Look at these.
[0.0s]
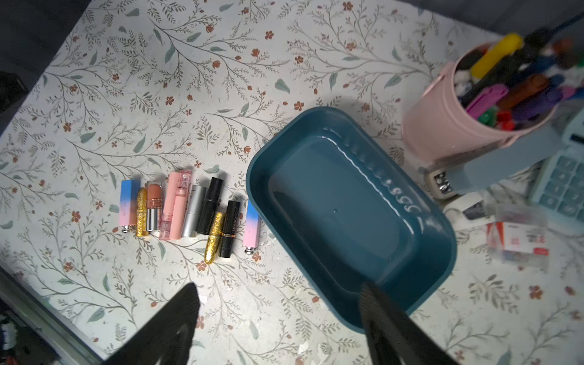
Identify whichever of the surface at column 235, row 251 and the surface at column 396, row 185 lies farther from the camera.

the surface at column 235, row 251

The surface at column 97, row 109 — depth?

Roughly 38.8 centimetres from the viewpoint.

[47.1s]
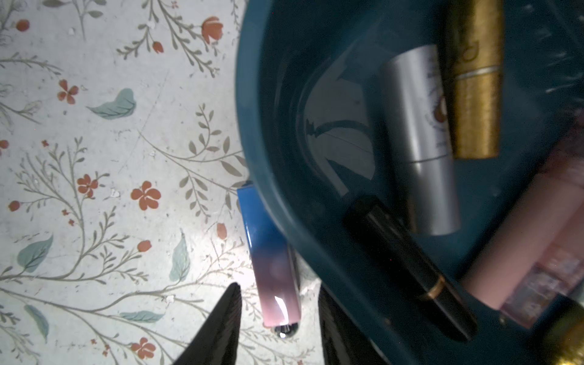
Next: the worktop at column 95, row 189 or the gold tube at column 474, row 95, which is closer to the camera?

It looks like the gold tube is nearer.

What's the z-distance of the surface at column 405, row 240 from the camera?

The depth is 9.6 centimetres.

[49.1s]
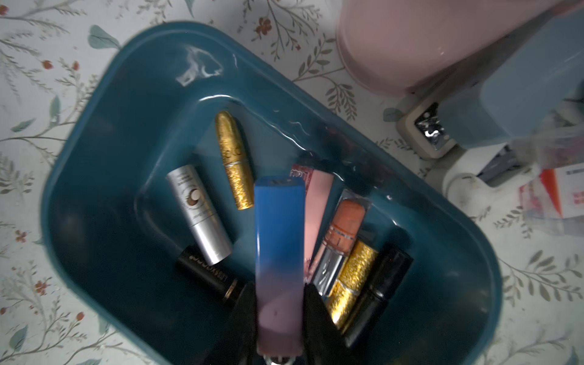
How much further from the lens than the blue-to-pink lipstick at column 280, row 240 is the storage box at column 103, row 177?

Something like 6.3 centimetres.

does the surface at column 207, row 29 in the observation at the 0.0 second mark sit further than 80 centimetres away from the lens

No.

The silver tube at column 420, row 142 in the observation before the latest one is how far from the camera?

8.7 centimetres from the camera.

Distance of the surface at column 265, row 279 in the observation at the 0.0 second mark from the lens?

Maybe 30.7 centimetres.

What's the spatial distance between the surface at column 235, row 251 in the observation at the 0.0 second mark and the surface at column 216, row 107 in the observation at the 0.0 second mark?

Approximately 23.0 centimetres.

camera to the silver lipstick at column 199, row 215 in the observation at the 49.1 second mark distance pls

About 15.8 centimetres.

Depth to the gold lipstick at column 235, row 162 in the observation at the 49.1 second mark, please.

15.7 centimetres, roughly.

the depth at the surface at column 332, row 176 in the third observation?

It's 15.9 centimetres away.

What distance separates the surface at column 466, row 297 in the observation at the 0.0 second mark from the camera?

Estimated at 27.4 centimetres.

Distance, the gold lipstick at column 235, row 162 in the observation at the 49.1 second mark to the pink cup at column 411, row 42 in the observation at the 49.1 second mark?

About 12.7 centimetres.

